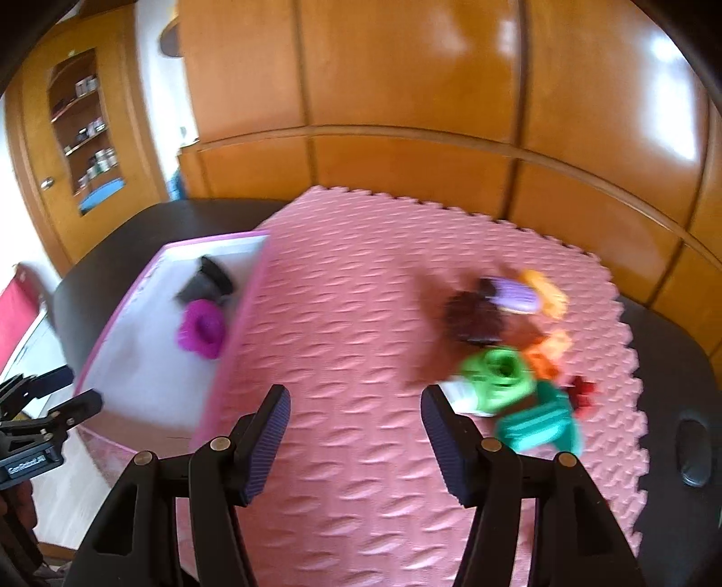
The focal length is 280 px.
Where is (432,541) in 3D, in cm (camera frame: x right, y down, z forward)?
(5.2, 15.2, 13.6)

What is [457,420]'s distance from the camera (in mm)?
88

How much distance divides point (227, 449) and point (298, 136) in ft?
1.86

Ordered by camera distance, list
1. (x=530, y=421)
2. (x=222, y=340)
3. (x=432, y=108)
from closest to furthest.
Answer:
(x=530, y=421) → (x=222, y=340) → (x=432, y=108)

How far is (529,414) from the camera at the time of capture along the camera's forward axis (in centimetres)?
16.3

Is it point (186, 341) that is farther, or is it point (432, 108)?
point (432, 108)

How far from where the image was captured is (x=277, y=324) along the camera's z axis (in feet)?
0.90

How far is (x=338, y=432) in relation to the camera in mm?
198

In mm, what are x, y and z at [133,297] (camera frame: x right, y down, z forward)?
(-296, -24, 284)

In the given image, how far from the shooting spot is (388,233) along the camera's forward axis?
1.256ft

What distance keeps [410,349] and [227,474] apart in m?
0.20

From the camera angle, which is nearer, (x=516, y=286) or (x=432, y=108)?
(x=516, y=286)

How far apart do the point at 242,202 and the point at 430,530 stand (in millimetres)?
706

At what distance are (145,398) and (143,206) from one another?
6.410ft

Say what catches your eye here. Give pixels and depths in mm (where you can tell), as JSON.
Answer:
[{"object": "black lid", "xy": [205, 281], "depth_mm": 249}, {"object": "pink foam mat", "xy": [361, 325], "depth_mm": 270}, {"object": "magenta toy cup", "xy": [201, 329], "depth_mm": 223}, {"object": "dark table", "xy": [667, 361]}]

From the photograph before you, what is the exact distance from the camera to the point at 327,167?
0.49 metres

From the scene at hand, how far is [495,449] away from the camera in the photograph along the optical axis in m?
0.07

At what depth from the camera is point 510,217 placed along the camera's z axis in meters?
0.41
